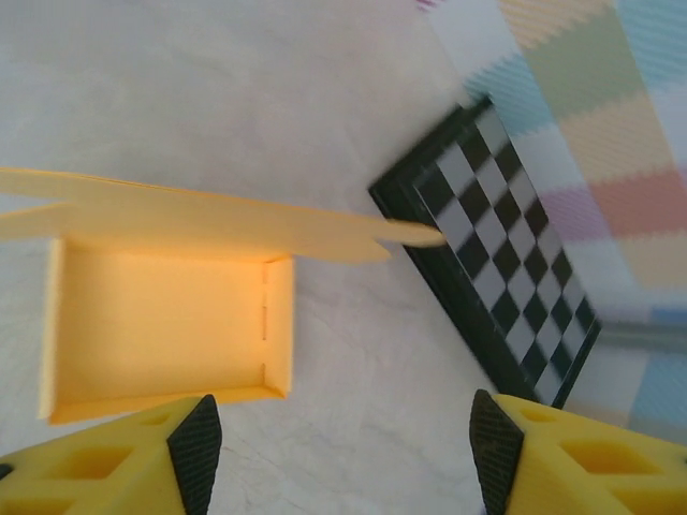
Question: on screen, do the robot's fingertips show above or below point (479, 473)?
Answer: Above

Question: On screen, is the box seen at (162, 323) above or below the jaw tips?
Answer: Above

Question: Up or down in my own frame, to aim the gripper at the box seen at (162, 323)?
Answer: Down

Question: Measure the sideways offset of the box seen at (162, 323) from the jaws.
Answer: Left: 130 mm

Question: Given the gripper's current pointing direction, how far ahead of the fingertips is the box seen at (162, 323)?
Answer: 184 mm

